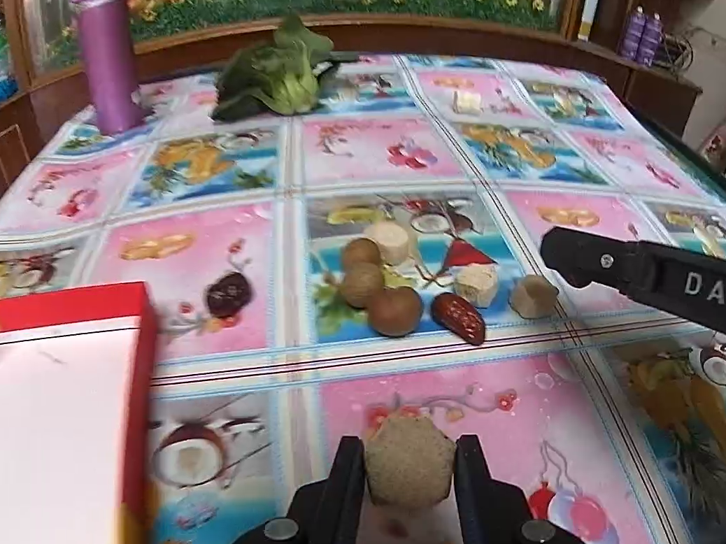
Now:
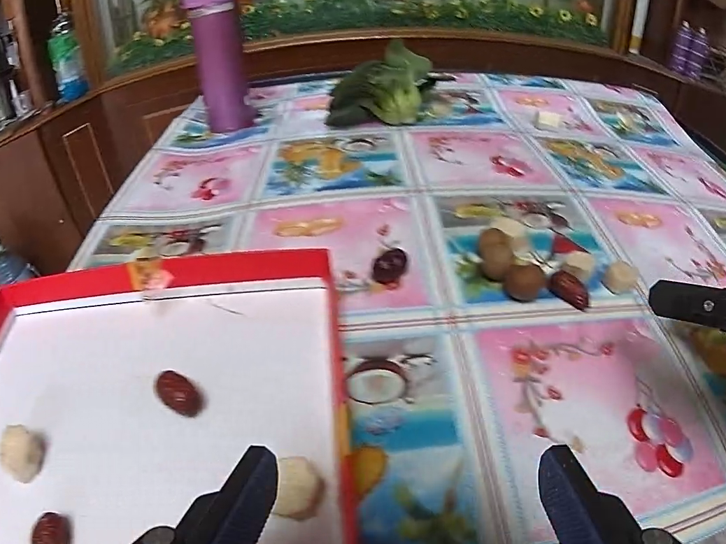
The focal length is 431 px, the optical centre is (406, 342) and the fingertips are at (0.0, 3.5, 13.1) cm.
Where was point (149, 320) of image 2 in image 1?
out of view
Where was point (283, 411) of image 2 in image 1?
[81, 494]
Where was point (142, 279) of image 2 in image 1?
out of view
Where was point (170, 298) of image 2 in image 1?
[2, 343]
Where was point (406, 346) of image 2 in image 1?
[232, 406]
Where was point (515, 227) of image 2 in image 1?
[398, 234]
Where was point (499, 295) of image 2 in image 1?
[362, 328]
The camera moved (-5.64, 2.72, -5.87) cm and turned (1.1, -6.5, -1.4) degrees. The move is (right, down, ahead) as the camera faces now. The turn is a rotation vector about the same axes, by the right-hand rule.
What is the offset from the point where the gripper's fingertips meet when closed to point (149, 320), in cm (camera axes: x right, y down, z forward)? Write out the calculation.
Match in image 1: out of view, so can't triangulate
Estimated depth ≈ 23.7 cm
Right of the camera ≈ -16.2 cm
Down from the camera ≈ -1.3 cm
From the fingertips = (right, down, depth) − fingertips = (-16.2, -1.3, 23.7) − (0.0, 3.5, 13.1) = (-16.2, -4.8, 10.6) cm
Would closing now pinch that exact spot? no
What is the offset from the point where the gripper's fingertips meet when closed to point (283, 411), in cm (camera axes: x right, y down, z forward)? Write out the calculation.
Match in image 1: (81, 494)
Lens distortion: too large to triangulate
Estimated depth ≈ 20.4 cm
Right of the camera ≈ -6.0 cm
Down from the camera ≈ 3.4 cm
From the fingertips = (right, down, depth) − fingertips = (-6.0, 3.4, 20.4) − (0.0, 3.5, 13.1) = (-6.0, -0.1, 7.3) cm
Would closing now pinch that exact spot? no
